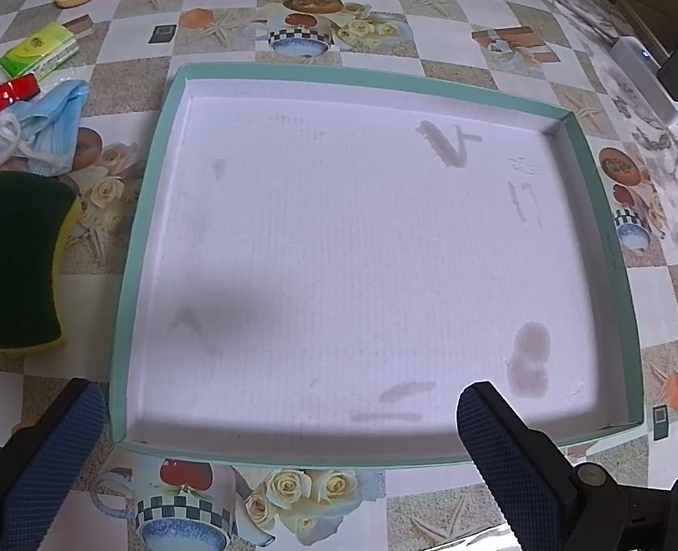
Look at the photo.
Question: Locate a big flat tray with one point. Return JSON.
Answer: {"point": [615, 254]}

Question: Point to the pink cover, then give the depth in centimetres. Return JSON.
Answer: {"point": null, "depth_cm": null}

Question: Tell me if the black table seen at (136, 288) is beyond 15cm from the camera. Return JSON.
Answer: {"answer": null}

